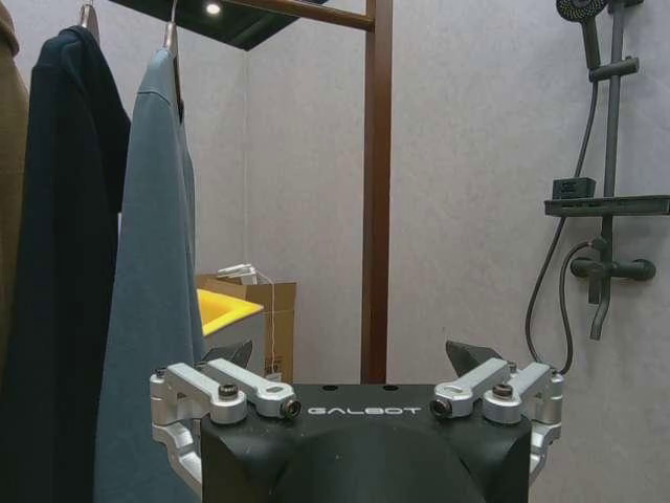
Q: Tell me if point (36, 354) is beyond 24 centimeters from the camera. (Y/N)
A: Y
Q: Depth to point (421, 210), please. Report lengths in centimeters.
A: 158 centimeters
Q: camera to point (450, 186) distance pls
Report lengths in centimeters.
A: 148 centimeters
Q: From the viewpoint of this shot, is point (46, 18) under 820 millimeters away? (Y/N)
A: N
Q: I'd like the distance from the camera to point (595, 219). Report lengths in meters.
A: 1.13 meters
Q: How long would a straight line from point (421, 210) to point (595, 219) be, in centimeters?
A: 60 centimeters
